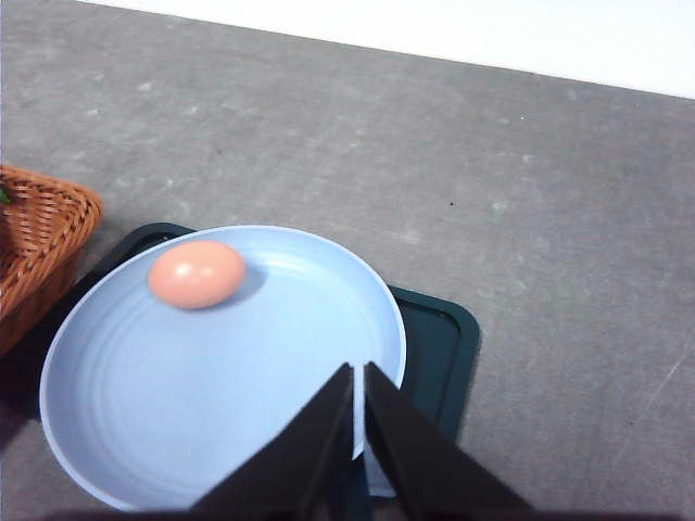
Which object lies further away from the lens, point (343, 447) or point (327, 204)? Point (327, 204).
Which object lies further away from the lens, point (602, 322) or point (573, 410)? Point (602, 322).
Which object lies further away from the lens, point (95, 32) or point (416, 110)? Point (95, 32).
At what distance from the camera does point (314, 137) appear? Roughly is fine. 0.49 meters.
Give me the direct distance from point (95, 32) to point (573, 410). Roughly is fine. 0.71 meters.
